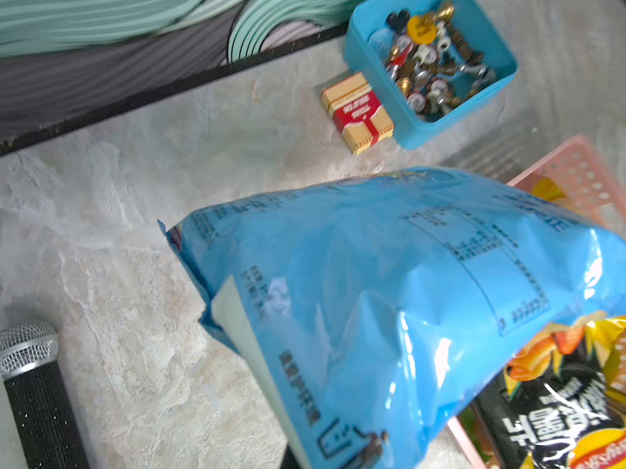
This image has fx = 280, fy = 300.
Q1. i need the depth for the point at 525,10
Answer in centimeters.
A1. Roughly 47.4 centimeters from the viewpoint.

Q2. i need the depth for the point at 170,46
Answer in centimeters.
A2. Roughly 37.9 centimeters from the viewpoint.

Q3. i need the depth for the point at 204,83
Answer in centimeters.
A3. Roughly 41.4 centimeters from the viewpoint.

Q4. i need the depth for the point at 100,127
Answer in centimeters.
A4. Roughly 37.6 centimeters from the viewpoint.

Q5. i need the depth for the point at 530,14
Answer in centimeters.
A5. Roughly 47.4 centimeters from the viewpoint.

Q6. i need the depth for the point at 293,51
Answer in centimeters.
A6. Roughly 43.2 centimeters from the viewpoint.

